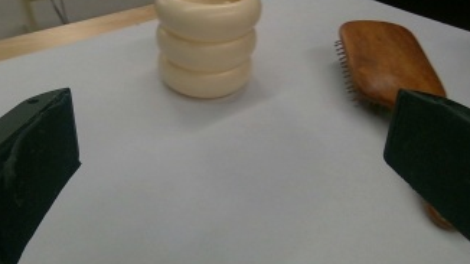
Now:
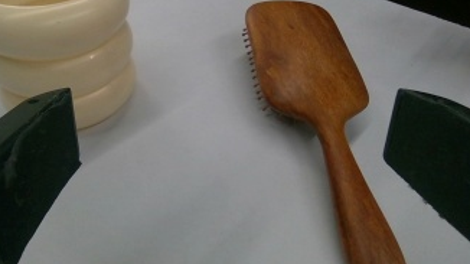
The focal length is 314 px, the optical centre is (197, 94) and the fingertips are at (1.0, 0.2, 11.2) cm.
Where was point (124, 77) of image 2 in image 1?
[246, 66]
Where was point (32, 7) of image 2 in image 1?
[202, 4]
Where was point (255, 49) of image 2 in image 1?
[348, 54]
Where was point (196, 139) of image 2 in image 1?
[299, 115]
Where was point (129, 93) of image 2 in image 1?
[246, 79]
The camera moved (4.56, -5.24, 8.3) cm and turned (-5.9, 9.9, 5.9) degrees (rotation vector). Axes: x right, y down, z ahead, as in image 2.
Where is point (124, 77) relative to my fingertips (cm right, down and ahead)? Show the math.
Match in image 1: (246, 66)
Lens distortion: small
With the camera's turn undone = (246, 66) rotated by (5.9, -9.9, -5.9) degrees = (187, 31)
Disparity in x = 187 - 124 = 63 px
Pixels from centre = 187 - 197 = -10 px
Depth = (focal length * move right - pixels from centre * move ahead) / disparity = (314 * 4.56 - (-10) * 8.3) / 63 = (1431.84 - (-83)) / 63 = 1514.84 / 63 = 24.0 cm
Right of the camera = (x - centre x) * depth / focal length = (124 - 197) * 24.0 / 314 = -5.6 cm
Down from the camera = (y - centre y) * depth / focal length = (77 - 94) * 24.0 / 314 = -1.3 cm
From the fingertips = (right, down, depth) - fingertips = (-5.6, -1.3, 24.0) - (1.0, 0.2, 11.2) = (-6.6, -1.5, 12.8) cm
Between the fingers? no
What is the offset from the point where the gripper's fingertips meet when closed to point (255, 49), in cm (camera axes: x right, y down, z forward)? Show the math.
Match in image 1: (348, 54)
Lens distortion: small
With the camera's turn undone = (348, 54) rotated by (5.9, -9.9, -5.9) degrees = (282, 12)
Disparity in y = 12 - 49 = -37 px
Pixels from centre = 12 - 94 = -82 px
Depth = (focal length * move down - pixels from centre * move ahead) / disparity = (314 * (-5.24) - (-82) * 8.3) / (-37) = (-1645.36 - (-680.6)) / (-37) = -964.76 / (-37) = 26.1 cm
Right of the camera = (x - centre x) * depth / focal length = (255 - 197) * 26.1 / 314 = 4.8 cm
Down from the camera = (y - centre y) * depth / focal length = (49 - 94) * 26.1 / 314 = -3.7 cm
From the fingertips = (right, down, depth) - fingertips = (4.8, -3.7, 26.1) - (1.0, 0.2, 11.2) = (3.8, -3.9, 14.9) cm
Between the fingers? no
